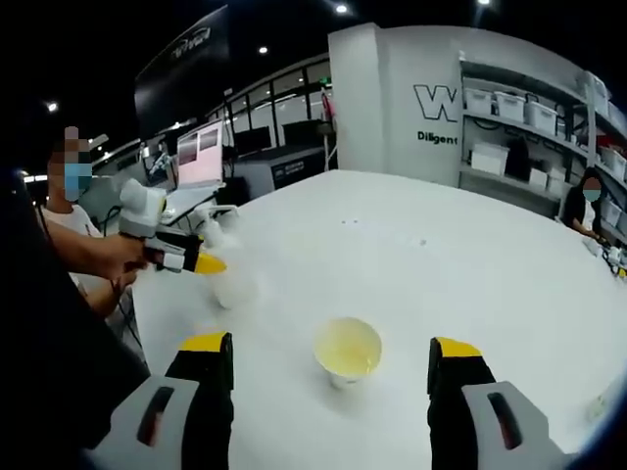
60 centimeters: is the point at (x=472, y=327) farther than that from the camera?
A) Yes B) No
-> B
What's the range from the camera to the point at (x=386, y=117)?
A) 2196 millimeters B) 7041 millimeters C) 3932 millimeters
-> A
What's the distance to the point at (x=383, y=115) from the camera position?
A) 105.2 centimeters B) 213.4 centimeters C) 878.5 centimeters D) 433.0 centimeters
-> B
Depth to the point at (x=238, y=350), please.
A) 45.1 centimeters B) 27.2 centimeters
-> B
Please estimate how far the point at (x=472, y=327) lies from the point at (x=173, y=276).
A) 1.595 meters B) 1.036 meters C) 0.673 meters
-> C
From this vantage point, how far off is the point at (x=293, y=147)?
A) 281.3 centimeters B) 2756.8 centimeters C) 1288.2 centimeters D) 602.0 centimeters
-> A
